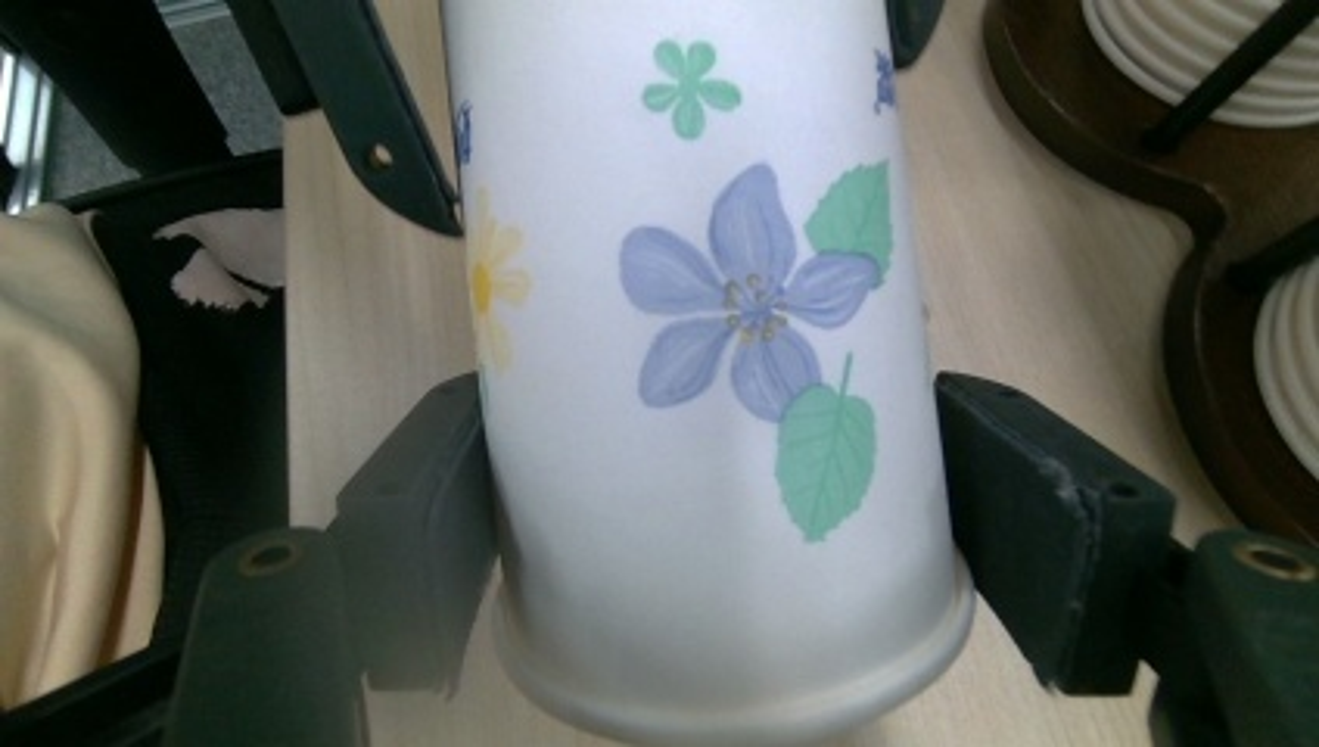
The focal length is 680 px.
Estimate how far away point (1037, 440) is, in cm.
7.1
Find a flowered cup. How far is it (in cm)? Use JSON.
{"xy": [735, 599], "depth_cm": 6.2}
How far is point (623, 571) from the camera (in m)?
0.064
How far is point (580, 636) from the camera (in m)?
0.067
